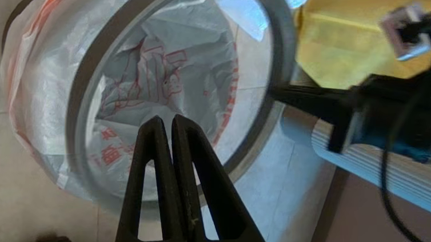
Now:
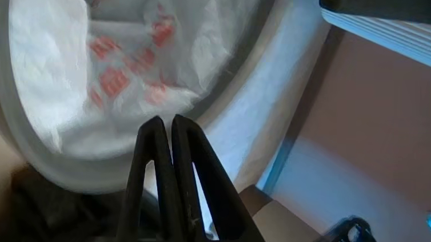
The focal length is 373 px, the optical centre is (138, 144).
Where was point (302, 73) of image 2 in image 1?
[311, 206]
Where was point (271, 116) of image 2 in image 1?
out of view
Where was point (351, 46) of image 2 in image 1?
[356, 185]
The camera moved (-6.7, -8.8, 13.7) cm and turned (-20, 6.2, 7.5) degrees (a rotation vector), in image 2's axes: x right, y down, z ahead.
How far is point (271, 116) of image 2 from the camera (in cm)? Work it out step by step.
In image 1: out of view, so can't triangulate
Estimated depth ≈ 117.7 cm
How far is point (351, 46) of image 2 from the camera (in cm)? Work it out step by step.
In image 1: (356, 185)
Lens distortion: small
With the camera's turn undone = (356, 185) rotated by (20, -6.2, -7.5) degrees = (306, 28)
Parallax in x = 306 - 351 = -45 px
Pixels from centre = 306 - 138 = 168 px
Depth = (focal length · move right - pixels from centre · move ahead) / parallax = (373 · (-6.7) - 168 · 13.7) / (-45) = (-2499.1 - 2301.6) / (-45) = -4800.7 / (-45) = 106.7 cm
